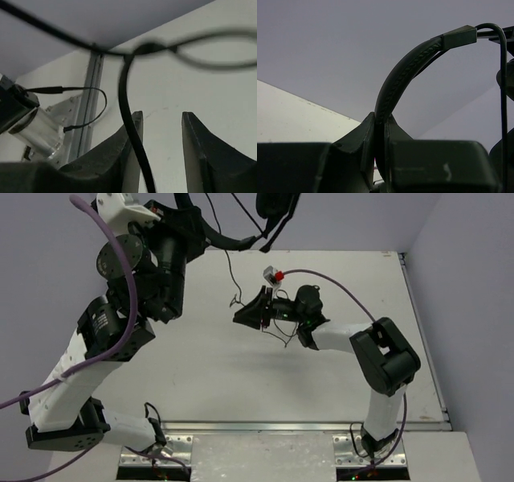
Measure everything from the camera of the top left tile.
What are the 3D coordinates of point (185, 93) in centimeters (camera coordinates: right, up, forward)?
(9.6, 0.5, 44.1)

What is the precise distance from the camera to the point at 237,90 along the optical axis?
38.5cm

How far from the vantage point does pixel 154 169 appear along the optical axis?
1.257 ft

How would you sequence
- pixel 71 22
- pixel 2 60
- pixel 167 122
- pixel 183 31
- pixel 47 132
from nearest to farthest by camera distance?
pixel 167 122 → pixel 47 132 → pixel 183 31 → pixel 71 22 → pixel 2 60

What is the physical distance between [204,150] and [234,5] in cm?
51.4

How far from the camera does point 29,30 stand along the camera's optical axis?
710mm

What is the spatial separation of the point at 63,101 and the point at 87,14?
0.739ft

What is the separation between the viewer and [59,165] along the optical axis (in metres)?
0.484

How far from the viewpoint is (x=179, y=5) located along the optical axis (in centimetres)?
62.6

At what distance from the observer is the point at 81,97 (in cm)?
58.3

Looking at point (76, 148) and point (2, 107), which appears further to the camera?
point (76, 148)

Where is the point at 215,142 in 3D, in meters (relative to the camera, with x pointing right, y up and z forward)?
(0.033, -0.017, 0.097)

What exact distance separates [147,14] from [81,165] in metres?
0.615

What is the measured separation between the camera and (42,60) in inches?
30.71

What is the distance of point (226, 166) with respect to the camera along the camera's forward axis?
72 millimetres

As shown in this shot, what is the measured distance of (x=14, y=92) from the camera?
0.434 metres

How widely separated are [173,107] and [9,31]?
0.504m

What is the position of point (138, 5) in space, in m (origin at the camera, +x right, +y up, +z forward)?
(0.025, 0.223, 0.635)

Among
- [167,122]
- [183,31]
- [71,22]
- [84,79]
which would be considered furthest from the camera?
[71,22]

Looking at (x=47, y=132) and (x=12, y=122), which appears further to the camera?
(x=47, y=132)

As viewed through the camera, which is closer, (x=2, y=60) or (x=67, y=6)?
(x=67, y=6)

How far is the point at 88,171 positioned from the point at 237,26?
48.0 centimetres

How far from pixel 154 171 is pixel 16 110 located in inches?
9.06
